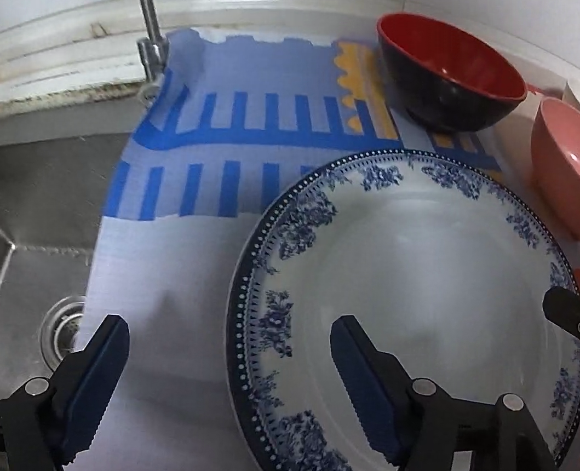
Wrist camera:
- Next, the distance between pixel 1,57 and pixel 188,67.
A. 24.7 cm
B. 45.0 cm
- A.
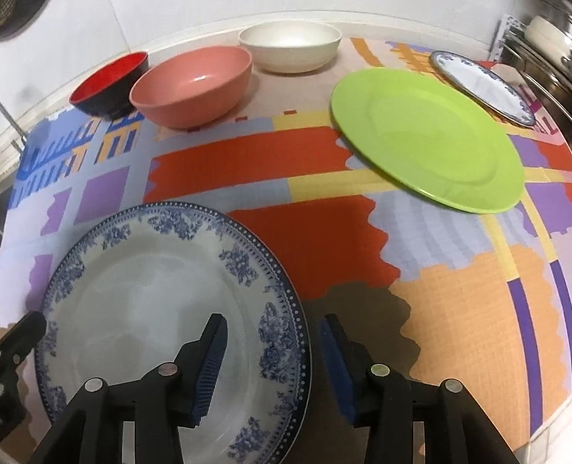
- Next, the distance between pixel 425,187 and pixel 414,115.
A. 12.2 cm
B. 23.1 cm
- A.
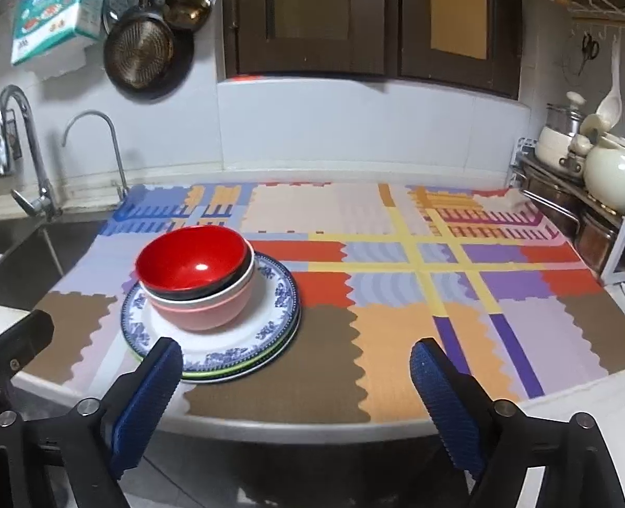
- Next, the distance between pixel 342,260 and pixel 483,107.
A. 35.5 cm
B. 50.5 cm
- B.
